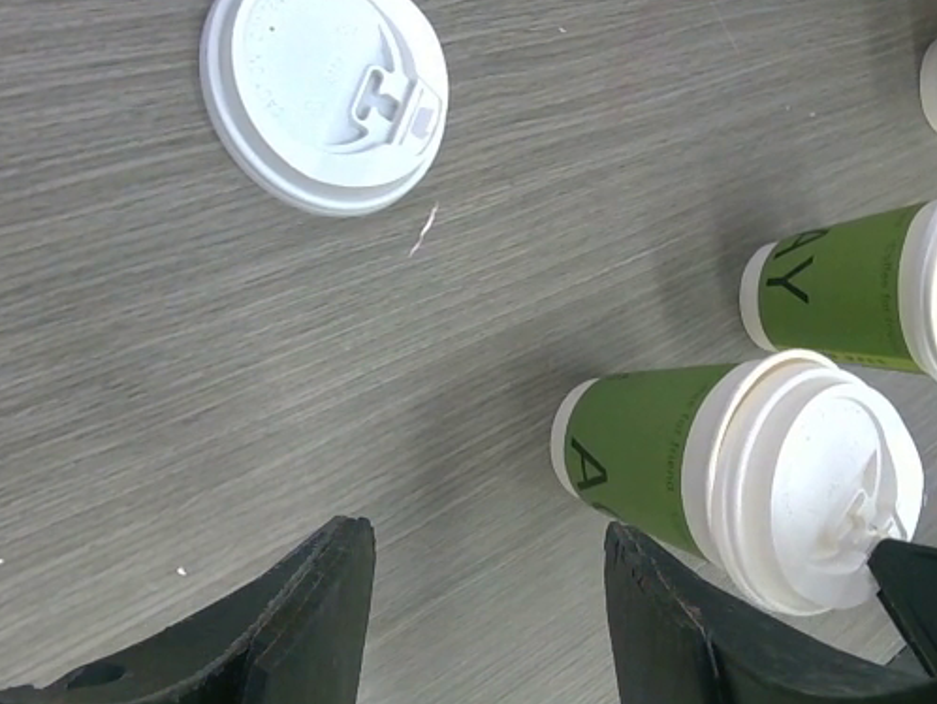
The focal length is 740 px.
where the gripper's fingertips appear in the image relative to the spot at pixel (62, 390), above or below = Below
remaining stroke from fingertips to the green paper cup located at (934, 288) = 156 millimeters
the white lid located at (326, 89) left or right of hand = Left
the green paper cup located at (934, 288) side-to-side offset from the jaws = 180 millimeters to the right
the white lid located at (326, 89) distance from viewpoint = 255 millimeters
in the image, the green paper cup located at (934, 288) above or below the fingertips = Above
